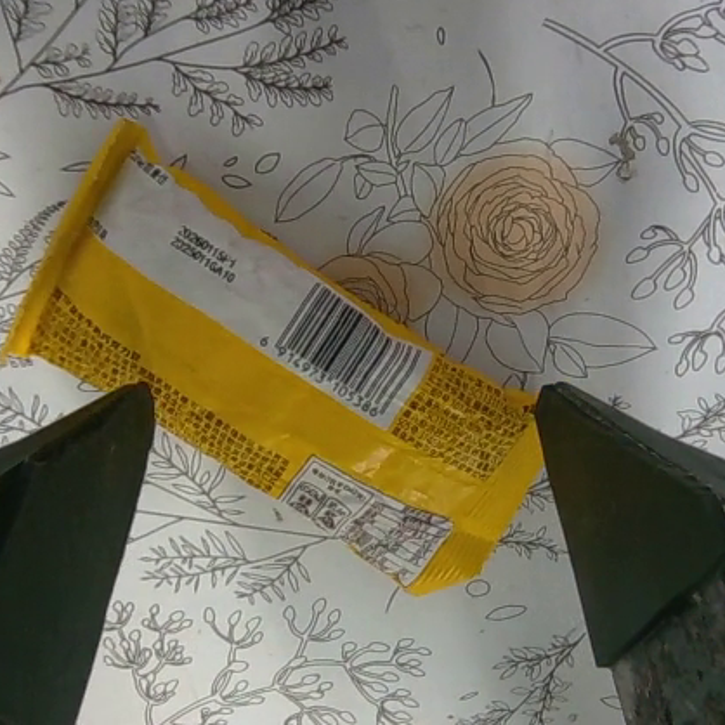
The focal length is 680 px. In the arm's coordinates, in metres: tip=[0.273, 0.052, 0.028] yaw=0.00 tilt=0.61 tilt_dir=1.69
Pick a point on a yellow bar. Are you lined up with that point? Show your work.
Yellow bar: pixel (255, 346)
Going straight down, the gripper lands at: (344, 401)
Offset right in the image ~ -0.019 m
Offset up in the image ~ 0.012 m
Image right, in the arm's axes = (cos(yaw), sin(yaw)) = (cos(0.00), sin(0.00)) = (1.000, 0.000)
Image up, in the arm's axes = (-sin(yaw), cos(yaw)) = (0.000, 1.000)
Move = offset right * image right + offset up * image up = -0.019 * (1.000, 0.000) + 0.012 * (0.000, 1.000) = (-0.019, 0.012) m
Goal = tip + move = (0.273, 0.052) + (-0.019, 0.012) = (0.254, 0.064) m
Length of the move = sqrt((-0.019)**2 + 0.012**2) = 0.022 m
Lined up (within 0.02 m)? 0.022 >= 0.02, so no
